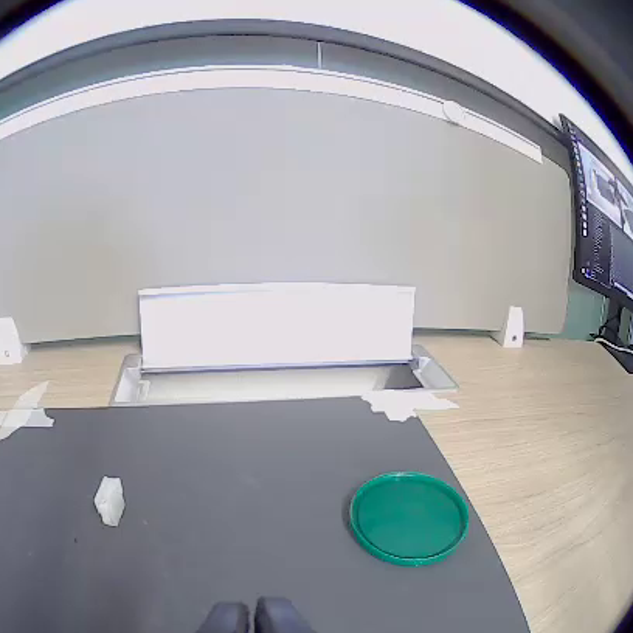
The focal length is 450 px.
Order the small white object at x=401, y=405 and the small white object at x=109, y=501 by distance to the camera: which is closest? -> the small white object at x=109, y=501
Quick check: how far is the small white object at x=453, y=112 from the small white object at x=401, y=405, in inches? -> 14.7in
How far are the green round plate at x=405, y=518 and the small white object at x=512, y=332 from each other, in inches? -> 15.4in
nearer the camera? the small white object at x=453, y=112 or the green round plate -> the green round plate
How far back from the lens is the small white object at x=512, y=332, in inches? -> 20.3in
